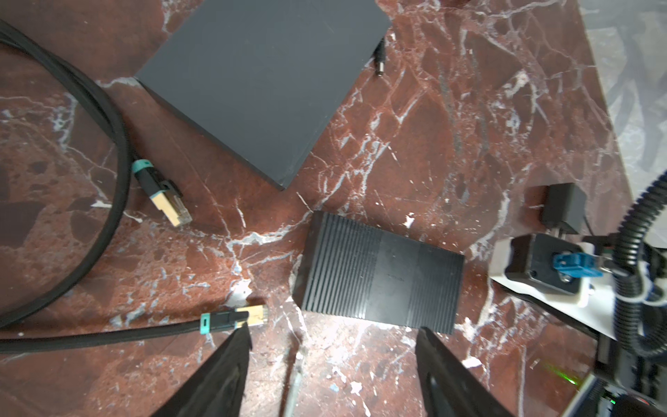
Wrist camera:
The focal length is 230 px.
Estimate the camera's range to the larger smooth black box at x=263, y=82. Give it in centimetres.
15.6 centimetres
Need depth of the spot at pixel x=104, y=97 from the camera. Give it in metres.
0.138 metres
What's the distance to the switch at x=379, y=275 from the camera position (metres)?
0.181 metres
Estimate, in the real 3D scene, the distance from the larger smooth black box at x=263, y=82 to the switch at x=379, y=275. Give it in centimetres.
15.3 centimetres
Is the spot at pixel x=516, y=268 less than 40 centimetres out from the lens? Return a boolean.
true
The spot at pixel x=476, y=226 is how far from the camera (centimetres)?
25.4 centimetres
